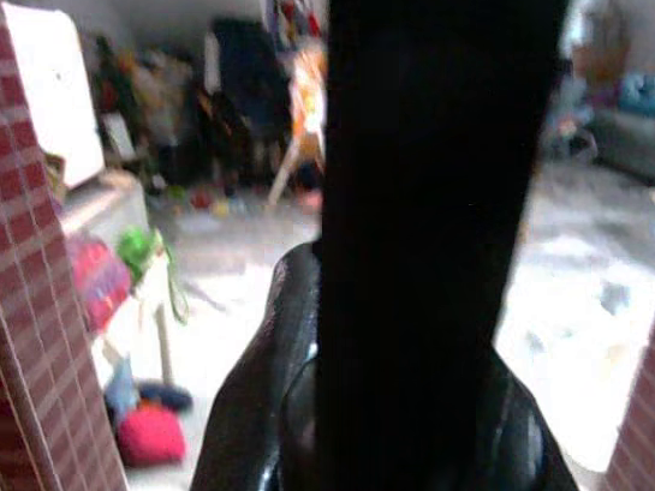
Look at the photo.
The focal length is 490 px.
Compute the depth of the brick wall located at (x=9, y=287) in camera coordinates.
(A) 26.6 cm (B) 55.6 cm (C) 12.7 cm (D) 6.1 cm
(B) 55.6 cm
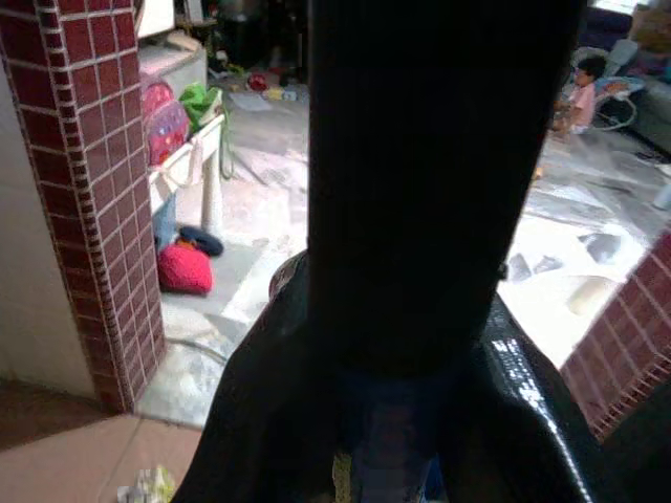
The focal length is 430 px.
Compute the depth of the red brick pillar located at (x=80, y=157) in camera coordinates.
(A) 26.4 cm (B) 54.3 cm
(B) 54.3 cm
